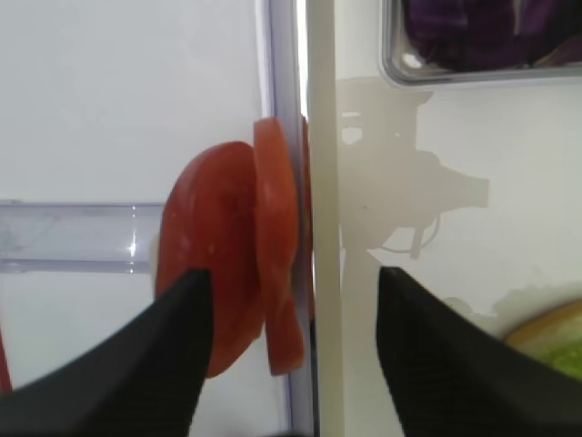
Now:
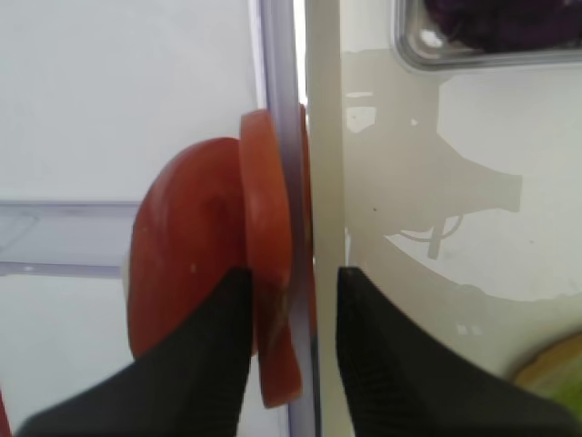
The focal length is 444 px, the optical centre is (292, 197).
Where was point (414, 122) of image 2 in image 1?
[397, 134]
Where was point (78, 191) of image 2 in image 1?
[97, 193]
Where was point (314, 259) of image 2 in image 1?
[313, 252]
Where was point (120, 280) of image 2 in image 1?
[132, 276]
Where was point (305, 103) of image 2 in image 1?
[306, 115]
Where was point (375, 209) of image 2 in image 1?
[365, 209]
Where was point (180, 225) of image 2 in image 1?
[201, 211]
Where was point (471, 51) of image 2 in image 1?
[444, 71]
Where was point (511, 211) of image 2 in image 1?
[482, 210]
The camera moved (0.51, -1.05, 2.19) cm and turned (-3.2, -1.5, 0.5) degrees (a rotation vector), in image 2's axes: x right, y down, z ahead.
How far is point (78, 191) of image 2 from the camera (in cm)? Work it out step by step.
Same point in image 1: (97, 193)
Lens distortion: small
With the camera's turn undone = (97, 193) rotated by (3.2, 1.5, -0.5) degrees = (110, 170)
Parallax in x = 110 − 78 = 32 px
Pixels from centre = 110 − 292 = -182 px
Depth = (focal length × move right − pixels from centre × move ahead) / parallax = (444 × 0.51 − (-182) × 2.19) / 32 = (226.44 − (-398.58)) / 32 = 625.02 / 32 = 19.5 cm
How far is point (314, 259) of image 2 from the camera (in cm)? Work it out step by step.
Same point in image 1: (313, 252)
Lens distortion: small
With the camera's turn undone = (313, 252) rotated by (3.2, 1.5, -0.5) degrees = (325, 227)
Parallax in y = 227 − 259 = -32 px
Pixels from centre = 227 − 197 = 30 px
Depth = (focal length × move down − pixels from centre × move ahead) / parallax = (444 × (-1.05) − 30 × 2.19) / (-32) = (-466.2 − 65.7) / (-32) = -531.9 / (-32) = 16.6 cm
